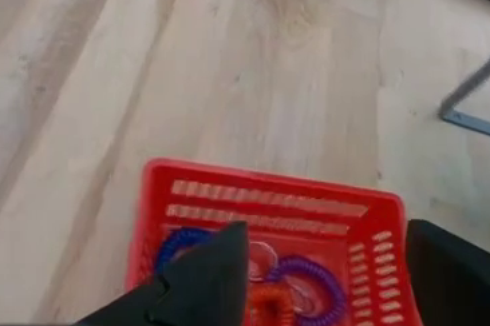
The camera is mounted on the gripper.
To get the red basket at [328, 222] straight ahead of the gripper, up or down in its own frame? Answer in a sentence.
In the end effector's frame, the vertical direction toward the red basket at [328, 222] is down.
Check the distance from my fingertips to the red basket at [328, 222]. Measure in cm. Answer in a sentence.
From the fingertips, the distance to the red basket at [328, 222] comes to 17.2cm.
